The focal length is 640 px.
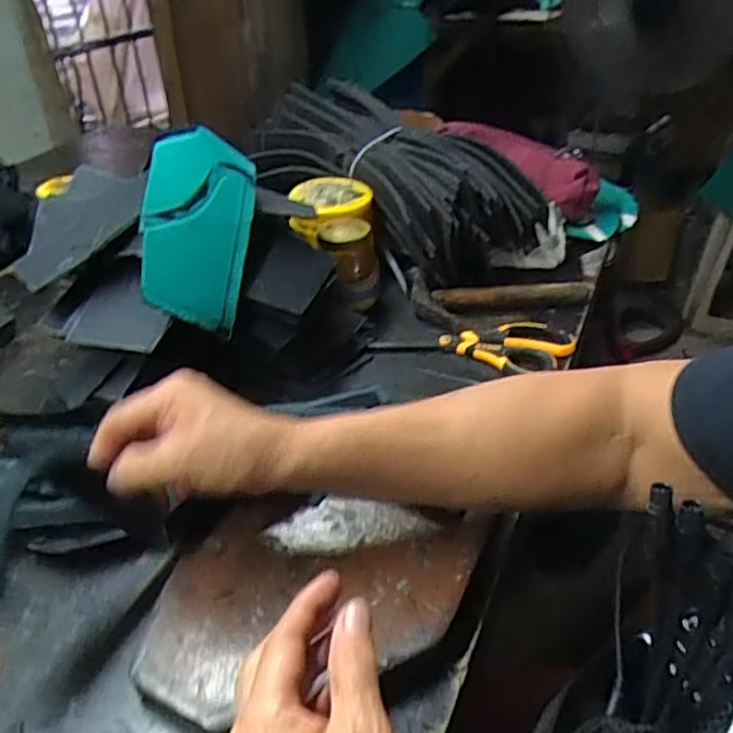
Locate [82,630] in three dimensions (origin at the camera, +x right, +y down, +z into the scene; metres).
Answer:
(-0.175, 0.163, 0.398)

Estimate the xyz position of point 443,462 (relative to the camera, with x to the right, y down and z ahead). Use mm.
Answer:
(45, 56, 378)

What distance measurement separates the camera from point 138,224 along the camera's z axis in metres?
0.51

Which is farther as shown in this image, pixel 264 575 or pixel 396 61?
pixel 396 61

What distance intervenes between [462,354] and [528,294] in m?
0.12

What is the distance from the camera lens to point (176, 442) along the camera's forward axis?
0.36 metres

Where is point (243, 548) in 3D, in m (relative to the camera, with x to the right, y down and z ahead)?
(-0.080, 0.118, 0.417)

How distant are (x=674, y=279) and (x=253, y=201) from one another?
5.410 feet

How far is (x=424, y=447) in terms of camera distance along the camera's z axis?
0.38m

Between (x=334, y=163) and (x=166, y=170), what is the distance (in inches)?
10.89

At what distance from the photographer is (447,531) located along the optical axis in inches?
16.75

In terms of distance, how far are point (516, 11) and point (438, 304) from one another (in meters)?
1.43

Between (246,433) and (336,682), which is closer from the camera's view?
(336,682)

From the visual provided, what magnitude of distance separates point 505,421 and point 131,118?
2.51 meters

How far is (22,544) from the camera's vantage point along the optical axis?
1.436ft

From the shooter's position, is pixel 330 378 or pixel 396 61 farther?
pixel 396 61

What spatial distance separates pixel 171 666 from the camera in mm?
355

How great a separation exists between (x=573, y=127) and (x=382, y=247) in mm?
1451

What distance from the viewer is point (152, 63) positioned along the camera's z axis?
213.6 cm

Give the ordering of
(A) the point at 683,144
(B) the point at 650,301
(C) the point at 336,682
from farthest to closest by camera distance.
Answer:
(B) the point at 650,301, (A) the point at 683,144, (C) the point at 336,682

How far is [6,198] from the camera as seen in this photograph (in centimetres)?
80.1

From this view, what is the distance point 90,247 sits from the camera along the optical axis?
20.27 inches

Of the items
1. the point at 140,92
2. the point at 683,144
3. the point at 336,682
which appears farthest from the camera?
the point at 140,92
